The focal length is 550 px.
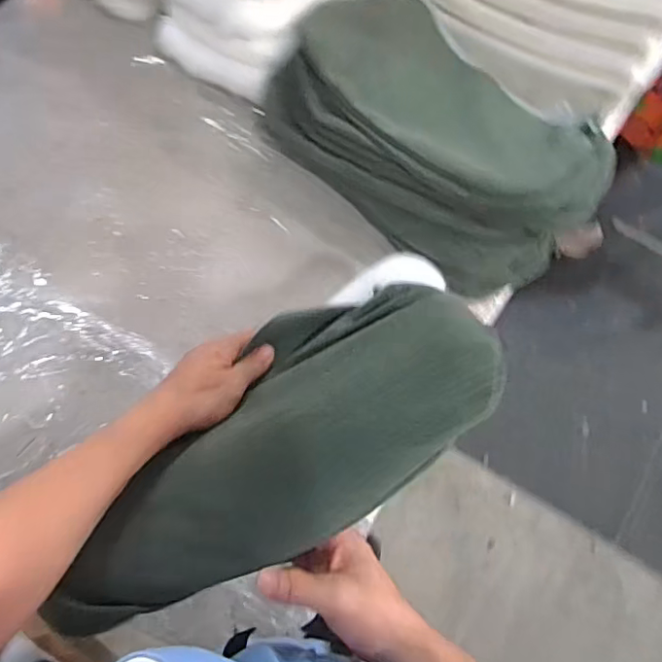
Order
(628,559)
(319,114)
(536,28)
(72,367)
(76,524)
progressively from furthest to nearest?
1. (628,559)
2. (536,28)
3. (319,114)
4. (72,367)
5. (76,524)

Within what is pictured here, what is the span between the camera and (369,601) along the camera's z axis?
405 mm

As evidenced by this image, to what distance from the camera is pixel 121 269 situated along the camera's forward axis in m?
0.791

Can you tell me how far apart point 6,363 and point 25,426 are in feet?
0.310

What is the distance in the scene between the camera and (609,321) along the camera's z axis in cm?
181.9

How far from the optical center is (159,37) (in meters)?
0.901

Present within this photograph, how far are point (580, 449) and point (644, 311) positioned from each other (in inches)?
20.88

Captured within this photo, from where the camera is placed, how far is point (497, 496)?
58.49 inches

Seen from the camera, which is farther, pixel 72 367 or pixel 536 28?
pixel 536 28

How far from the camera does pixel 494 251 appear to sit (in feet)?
2.647

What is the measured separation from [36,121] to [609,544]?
168.2cm

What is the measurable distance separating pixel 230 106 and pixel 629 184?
1.375 meters

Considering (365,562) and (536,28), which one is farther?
(536,28)

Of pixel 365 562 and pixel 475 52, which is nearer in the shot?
pixel 365 562

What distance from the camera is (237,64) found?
885 mm

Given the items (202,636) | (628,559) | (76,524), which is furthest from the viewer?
(628,559)

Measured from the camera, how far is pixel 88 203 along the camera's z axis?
0.833 m

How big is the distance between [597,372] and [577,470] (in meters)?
0.292

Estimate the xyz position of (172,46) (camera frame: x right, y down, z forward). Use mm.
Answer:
(-262, -463, 901)

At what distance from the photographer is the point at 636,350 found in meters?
1.770

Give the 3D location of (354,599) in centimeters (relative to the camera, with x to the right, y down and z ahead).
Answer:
(1.7, 20.0, 40.0)

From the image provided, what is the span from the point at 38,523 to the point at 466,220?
25.35 inches

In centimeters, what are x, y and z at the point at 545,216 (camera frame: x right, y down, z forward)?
(28.4, -15.2, 78.4)
